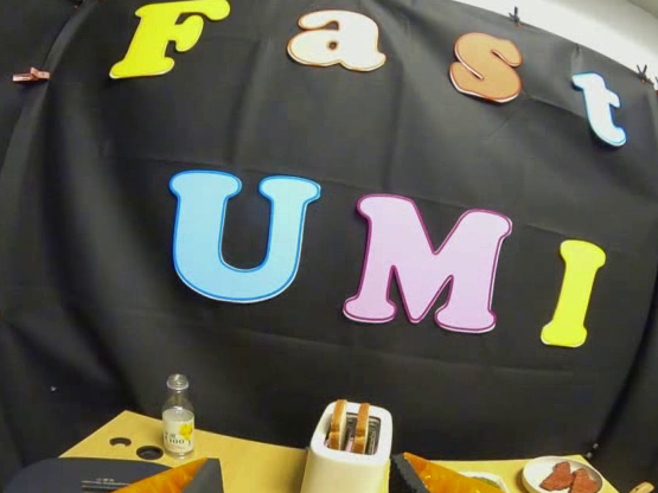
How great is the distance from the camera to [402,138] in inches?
33.08

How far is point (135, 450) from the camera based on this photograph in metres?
0.582

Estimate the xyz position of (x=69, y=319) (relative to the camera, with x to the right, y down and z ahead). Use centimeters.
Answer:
(-63.7, 18.5, 75.6)

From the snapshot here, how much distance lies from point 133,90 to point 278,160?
48.1 centimetres

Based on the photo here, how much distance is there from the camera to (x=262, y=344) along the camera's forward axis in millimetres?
780

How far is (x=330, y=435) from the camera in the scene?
20.47 inches

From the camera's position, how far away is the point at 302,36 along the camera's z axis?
0.863 meters

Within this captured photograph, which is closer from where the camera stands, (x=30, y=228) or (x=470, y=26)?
(x=30, y=228)

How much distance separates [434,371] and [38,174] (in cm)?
115.0

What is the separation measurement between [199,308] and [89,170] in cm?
49.8

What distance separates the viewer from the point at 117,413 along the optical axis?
0.749 meters

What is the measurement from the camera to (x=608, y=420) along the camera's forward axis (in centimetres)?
73.3

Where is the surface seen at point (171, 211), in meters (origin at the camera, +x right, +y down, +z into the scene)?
(-0.358, -0.098, 0.811)

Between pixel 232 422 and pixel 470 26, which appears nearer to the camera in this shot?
pixel 232 422

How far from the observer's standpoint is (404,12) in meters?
0.881

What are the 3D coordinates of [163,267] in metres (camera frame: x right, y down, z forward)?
(-0.372, 0.046, 0.793)

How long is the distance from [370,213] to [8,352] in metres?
1.009

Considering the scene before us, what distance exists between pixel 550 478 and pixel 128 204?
1.159 metres

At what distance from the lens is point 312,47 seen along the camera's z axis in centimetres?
85.9

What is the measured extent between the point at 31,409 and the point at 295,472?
74.6 cm
